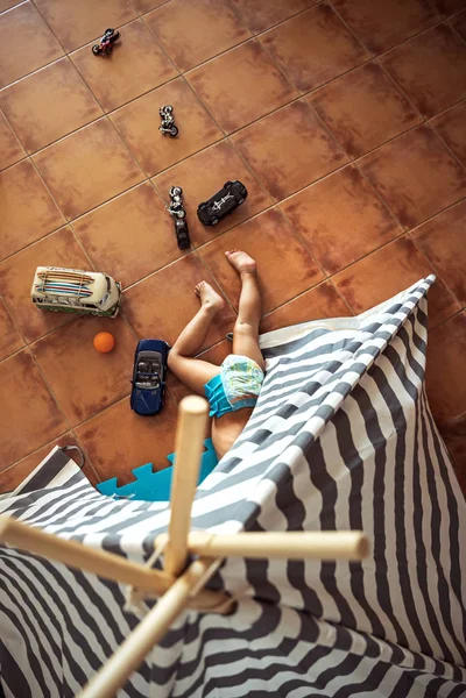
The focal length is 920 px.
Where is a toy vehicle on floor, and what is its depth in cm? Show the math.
Location: (76, 291)
Endpoints: (33, 285), (120, 298)
Span in pixels = sqrt((120 - 33)^2 + (298 - 285)^2) = 88 px
True span ≈ 25.2 cm
Depth = focal length * true span / span in pixels = 920 * 25.2 / 88 = 263.5 cm
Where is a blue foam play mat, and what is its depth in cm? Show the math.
Location: (156, 479)
Endpoints: (101, 493), (217, 460)
Span in pixels = sqrt((217 - 101)^2 + (493 - 460)^2) = 121 px
True span ≈ 33.7 cm
Depth = focal length * true span / span in pixels = 920 * 33.7 / 121 = 256.2 cm
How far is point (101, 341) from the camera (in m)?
2.69
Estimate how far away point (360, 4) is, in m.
2.98
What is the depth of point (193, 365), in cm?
263.5
